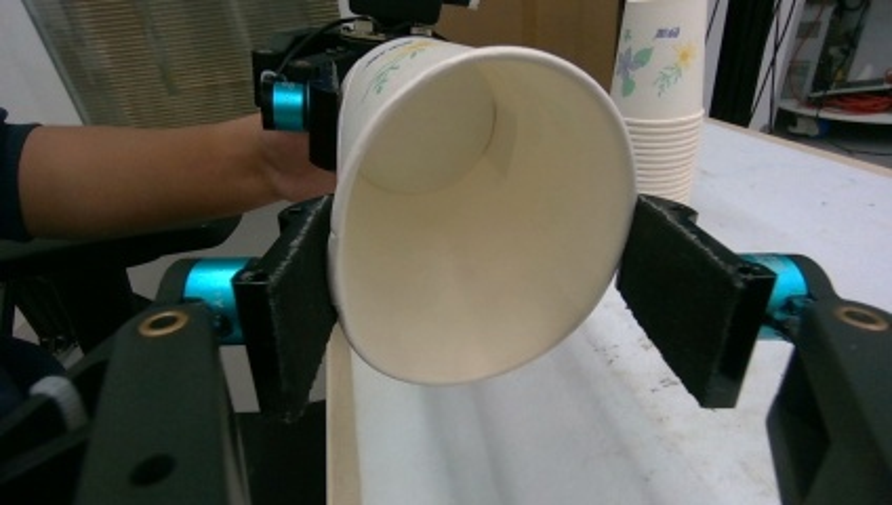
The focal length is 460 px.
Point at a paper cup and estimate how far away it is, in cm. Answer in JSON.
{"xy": [480, 215], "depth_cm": 15.3}
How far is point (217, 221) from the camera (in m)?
0.41
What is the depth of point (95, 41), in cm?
174.8
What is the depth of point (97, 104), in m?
1.85
